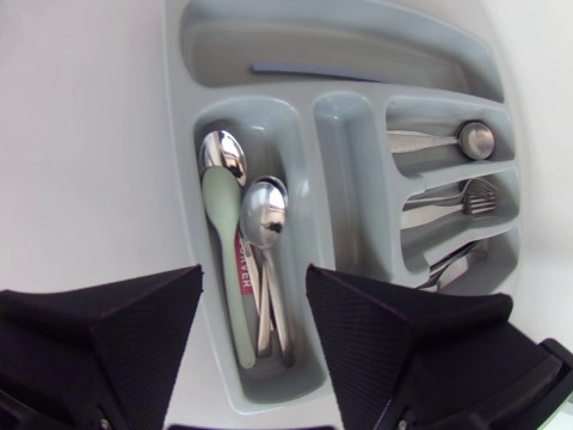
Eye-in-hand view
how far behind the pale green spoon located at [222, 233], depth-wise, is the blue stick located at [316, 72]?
about 2.8 cm
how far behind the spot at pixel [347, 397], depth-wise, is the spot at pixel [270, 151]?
about 9.4 cm
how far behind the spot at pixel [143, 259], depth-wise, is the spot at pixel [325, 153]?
about 2.8 cm
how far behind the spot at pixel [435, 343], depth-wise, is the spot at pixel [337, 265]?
about 14.5 cm
